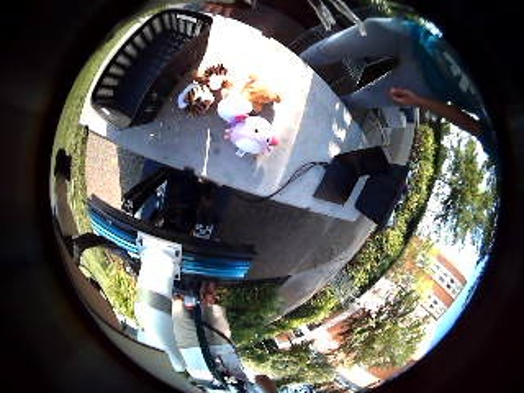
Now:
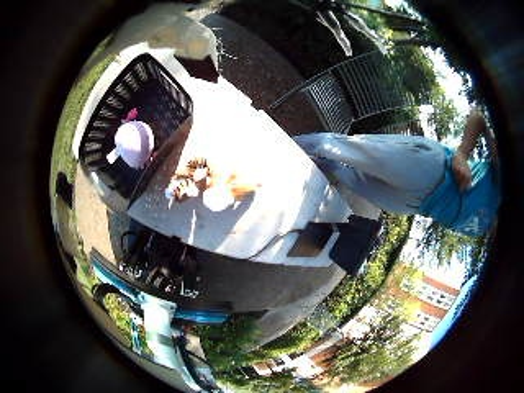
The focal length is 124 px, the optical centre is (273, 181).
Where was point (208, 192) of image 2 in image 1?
[224, 101]
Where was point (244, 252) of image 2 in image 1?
[266, 187]
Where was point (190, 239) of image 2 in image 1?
[204, 169]
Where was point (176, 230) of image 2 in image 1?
[188, 158]
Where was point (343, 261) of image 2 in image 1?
[370, 210]
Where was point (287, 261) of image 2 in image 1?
[313, 204]
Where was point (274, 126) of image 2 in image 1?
[286, 50]
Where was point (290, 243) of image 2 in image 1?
[316, 179]
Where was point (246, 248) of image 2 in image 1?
[268, 181]
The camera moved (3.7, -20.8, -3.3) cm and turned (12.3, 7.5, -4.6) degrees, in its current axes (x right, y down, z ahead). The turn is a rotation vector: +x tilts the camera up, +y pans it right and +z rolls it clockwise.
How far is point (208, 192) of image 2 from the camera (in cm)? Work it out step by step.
Same point in image 1: (224, 101)
Lens distortion: too large to triangulate
Depth by eye ≈ 34.6 cm
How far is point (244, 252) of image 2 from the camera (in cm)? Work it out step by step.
Same point in image 1: (266, 187)
Lens distortion: too large to triangulate
Depth by eye ≈ 52.3 cm
